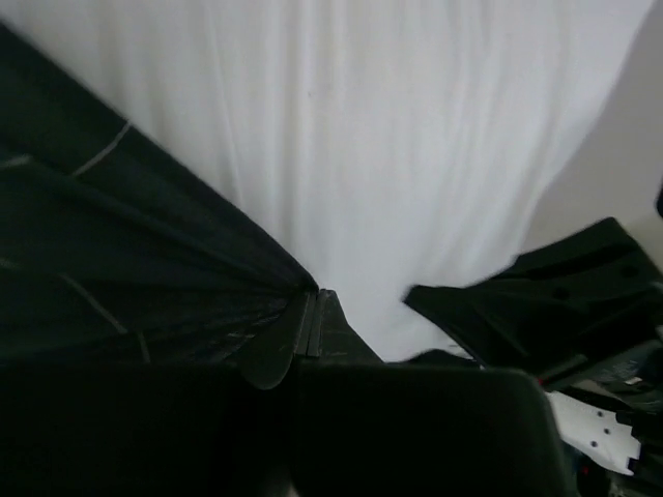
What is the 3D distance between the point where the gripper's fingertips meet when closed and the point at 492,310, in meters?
0.127

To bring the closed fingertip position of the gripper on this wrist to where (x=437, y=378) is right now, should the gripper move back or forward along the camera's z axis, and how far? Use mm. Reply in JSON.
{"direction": "back", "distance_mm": 116}

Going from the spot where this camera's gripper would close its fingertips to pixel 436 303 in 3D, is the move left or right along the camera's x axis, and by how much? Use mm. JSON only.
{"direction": "right", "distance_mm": 66}

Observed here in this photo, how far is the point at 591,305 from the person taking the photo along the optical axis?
20.8 cm

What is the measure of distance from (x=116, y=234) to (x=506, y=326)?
206 millimetres

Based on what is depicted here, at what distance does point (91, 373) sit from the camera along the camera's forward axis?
0.111 ft

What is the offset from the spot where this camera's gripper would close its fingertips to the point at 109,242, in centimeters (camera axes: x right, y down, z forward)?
(-8.3, -2.0, 1.3)

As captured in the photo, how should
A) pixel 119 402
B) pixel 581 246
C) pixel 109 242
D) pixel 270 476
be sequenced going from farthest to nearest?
pixel 581 246 → pixel 109 242 → pixel 270 476 → pixel 119 402

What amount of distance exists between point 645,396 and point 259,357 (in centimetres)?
27.7

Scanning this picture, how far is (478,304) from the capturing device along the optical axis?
0.230 m

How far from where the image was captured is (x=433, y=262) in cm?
24.1

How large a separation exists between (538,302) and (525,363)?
41mm

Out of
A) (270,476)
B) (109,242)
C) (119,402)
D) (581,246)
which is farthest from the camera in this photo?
(581,246)

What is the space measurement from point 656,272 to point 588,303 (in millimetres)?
33

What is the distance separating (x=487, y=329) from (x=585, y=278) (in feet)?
0.192

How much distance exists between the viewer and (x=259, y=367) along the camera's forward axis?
0.254 feet

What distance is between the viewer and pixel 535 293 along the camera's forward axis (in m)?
0.217

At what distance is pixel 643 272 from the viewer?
0.199m

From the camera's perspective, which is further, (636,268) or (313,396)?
(636,268)

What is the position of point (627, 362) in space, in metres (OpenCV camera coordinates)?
(0.166, 0.062, 0.225)

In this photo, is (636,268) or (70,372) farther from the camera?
(636,268)

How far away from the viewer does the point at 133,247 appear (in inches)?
6.53

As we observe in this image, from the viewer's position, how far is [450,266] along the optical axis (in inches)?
9.64

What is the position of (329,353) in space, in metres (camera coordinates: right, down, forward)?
(0.000, 0.021, 0.086)

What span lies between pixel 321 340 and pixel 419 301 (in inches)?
5.79

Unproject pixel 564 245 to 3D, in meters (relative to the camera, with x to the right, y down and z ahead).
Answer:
(0.134, -0.004, 0.233)

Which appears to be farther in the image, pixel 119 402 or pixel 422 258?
pixel 422 258
